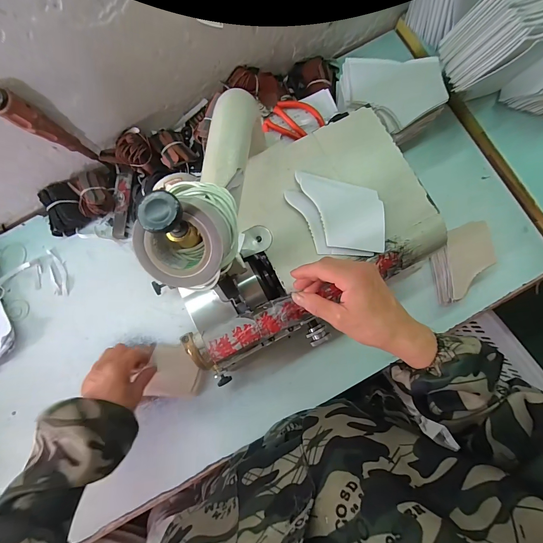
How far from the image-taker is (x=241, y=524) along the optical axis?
0.921 ft

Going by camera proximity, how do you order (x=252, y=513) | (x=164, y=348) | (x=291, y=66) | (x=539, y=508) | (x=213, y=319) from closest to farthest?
(x=539, y=508) → (x=252, y=513) → (x=213, y=319) → (x=164, y=348) → (x=291, y=66)

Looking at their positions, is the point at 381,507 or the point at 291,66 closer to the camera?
the point at 381,507

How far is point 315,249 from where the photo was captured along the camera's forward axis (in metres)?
0.38

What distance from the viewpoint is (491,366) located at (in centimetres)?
26.9

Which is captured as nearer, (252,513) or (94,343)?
(252,513)

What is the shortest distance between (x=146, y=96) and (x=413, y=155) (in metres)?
0.47

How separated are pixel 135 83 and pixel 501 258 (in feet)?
2.20

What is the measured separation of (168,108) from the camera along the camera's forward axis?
50.1 cm

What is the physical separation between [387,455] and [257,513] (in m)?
0.13

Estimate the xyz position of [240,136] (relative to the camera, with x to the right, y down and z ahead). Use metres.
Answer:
(-0.030, -0.130, 0.287)

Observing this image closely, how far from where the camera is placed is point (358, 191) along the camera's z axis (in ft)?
1.27

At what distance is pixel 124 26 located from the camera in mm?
358

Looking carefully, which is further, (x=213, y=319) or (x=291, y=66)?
(x=291, y=66)

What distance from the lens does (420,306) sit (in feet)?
1.73

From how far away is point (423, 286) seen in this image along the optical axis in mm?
523

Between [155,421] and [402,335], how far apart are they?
16.98 inches

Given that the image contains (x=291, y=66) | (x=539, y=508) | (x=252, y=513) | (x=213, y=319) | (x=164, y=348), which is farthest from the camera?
(x=291, y=66)

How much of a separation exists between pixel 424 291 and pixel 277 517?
1.343ft

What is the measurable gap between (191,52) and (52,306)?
18.65 inches

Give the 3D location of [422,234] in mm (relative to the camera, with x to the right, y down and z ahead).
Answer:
(192, -46, 381)

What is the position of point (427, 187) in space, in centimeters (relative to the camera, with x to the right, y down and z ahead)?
(30.4, -16.3, 58.2)

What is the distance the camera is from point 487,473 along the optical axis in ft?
0.77
